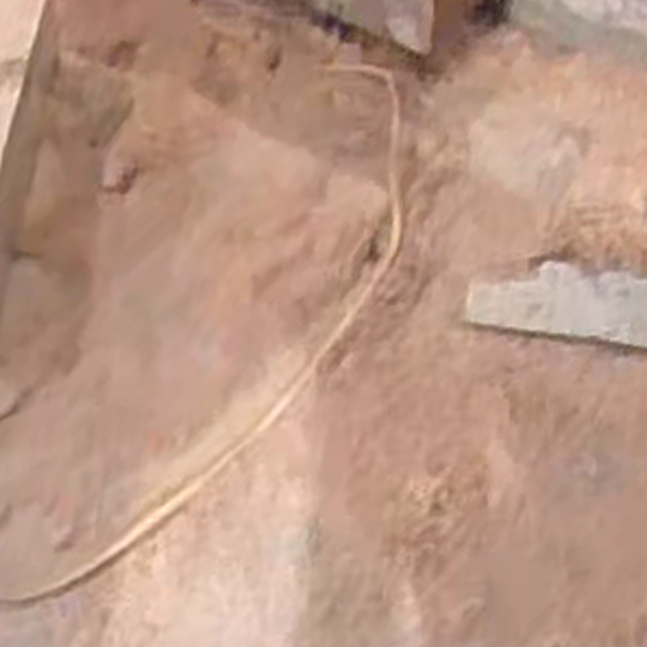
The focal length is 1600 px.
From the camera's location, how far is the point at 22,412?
1.691m

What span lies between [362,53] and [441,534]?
73.2cm

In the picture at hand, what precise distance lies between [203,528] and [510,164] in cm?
67.8

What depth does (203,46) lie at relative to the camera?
7.297ft

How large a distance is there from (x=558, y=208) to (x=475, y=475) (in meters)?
0.463

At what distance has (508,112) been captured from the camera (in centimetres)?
204.5

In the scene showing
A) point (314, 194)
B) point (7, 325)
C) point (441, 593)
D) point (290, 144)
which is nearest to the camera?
point (441, 593)

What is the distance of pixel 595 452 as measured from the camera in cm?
171.6

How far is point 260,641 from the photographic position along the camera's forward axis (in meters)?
1.520

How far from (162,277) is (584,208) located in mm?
545

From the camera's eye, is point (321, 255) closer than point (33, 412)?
No

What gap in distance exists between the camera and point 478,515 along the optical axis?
164.9 cm

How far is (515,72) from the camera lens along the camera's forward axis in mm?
2115

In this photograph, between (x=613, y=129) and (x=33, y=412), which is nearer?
(x=33, y=412)

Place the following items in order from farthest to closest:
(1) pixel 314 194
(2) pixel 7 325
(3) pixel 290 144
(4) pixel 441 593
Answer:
(3) pixel 290 144 > (1) pixel 314 194 > (2) pixel 7 325 > (4) pixel 441 593

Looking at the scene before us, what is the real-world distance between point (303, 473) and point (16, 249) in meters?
0.442

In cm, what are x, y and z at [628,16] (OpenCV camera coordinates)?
(41.6, -42.0, 213.5)

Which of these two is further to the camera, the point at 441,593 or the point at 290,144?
the point at 290,144

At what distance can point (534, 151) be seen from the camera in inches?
79.17

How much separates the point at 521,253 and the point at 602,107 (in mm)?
254

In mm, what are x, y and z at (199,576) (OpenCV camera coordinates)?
(-118, 243, 1590)

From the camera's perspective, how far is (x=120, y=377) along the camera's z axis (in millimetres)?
1719

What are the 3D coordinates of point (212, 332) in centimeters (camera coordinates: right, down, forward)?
(-12.1, 0.9, 178.0)
